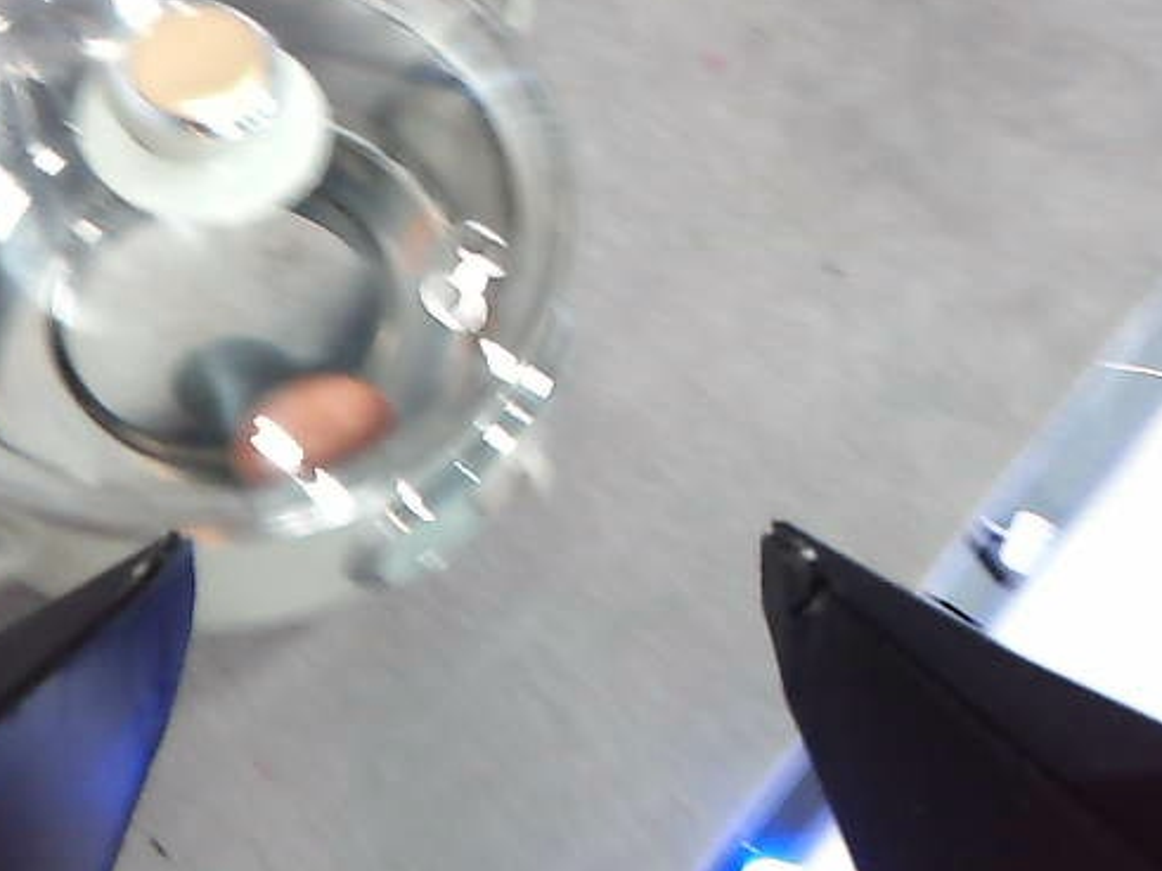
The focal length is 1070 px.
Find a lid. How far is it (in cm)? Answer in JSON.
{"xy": [181, 197], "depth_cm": 30.9}
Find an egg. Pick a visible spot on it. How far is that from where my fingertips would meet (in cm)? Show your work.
Where the fingertips would meet: at (478, 563), depth ≈ 13.3 cm
Egg: at (315, 417), depth ≈ 38.7 cm
Ahead = object depth - fingertip depth = 38.7 - 13.3 = 25.4 cm
Right of the fingertips ≈ -5.9 cm
Down from the fingertips ≈ -0.1 cm
Distance = √(ahead² + right² + down²) = √(25.4² + (-5.9)² + (-0.1)²) = 26.1 cm
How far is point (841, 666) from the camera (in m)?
0.109
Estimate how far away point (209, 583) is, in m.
0.336
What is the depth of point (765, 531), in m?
0.474
